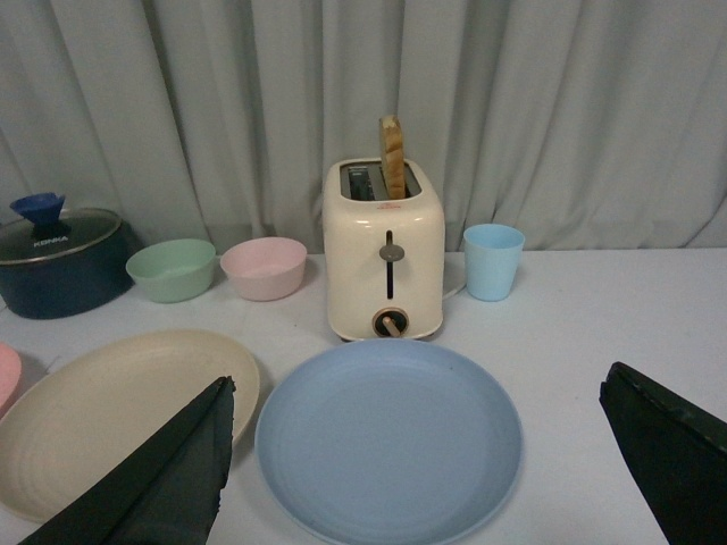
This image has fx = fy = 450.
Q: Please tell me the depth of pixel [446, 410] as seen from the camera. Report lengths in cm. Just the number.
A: 43.1
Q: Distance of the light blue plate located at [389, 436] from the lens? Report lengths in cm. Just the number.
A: 40.6
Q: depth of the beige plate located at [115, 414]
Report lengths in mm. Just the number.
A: 433
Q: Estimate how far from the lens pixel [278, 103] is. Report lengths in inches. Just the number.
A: 22.6
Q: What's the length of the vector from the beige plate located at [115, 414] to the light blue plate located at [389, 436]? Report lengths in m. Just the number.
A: 0.264
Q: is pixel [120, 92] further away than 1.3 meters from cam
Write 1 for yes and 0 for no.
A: 0
